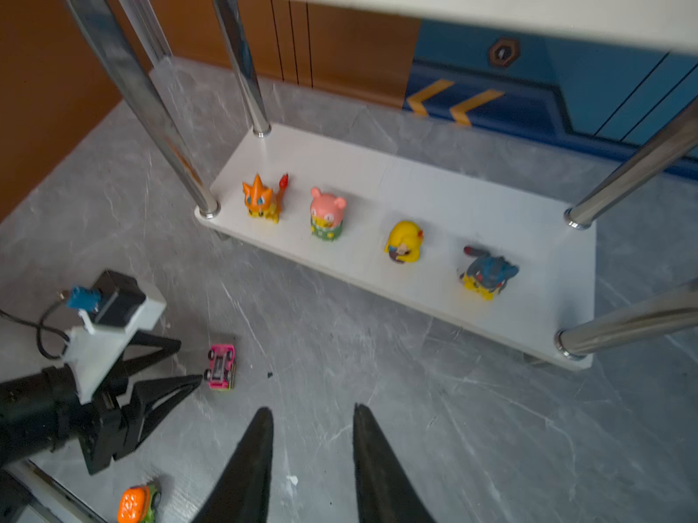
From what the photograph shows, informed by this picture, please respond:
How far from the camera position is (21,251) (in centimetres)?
43.0

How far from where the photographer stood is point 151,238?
17.72 inches

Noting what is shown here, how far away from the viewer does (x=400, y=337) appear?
40.4 cm

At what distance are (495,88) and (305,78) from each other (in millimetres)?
372

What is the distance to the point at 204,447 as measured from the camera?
338 mm

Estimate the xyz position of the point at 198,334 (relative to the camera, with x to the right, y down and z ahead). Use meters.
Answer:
(-0.213, 0.095, 0.392)

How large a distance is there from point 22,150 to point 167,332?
466mm

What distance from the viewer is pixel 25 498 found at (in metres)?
0.301

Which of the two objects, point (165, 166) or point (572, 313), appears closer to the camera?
point (572, 313)

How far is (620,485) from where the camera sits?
35.3 cm

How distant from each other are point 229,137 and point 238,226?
0.259 m

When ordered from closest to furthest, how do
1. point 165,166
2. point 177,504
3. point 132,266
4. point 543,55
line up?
point 177,504 < point 132,266 < point 543,55 < point 165,166

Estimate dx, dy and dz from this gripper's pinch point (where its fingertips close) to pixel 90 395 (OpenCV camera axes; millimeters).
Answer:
(-192, 53, 116)

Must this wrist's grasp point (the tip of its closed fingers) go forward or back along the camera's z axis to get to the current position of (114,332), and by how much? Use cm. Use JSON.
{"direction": "forward", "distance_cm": 11.2}

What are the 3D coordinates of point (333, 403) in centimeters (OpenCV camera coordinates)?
(-2.3, 16.3, 36.6)

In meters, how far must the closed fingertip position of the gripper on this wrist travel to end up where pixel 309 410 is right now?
0.296

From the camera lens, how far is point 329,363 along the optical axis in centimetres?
38.6

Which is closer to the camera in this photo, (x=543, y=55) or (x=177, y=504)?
(x=177, y=504)

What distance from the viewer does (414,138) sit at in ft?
1.826

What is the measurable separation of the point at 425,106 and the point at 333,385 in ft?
1.699

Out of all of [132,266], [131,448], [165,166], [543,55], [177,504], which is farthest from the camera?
[165,166]

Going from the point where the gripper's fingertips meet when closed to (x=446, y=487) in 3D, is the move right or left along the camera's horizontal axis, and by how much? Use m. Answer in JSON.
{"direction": "right", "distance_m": 0.115}

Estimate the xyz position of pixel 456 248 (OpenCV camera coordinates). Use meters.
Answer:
(0.131, -0.016, 0.388)

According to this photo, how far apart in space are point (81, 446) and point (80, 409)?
4.3 cm

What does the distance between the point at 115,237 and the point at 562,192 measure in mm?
735

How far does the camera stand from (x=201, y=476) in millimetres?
327

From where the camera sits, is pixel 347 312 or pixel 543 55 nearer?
pixel 347 312
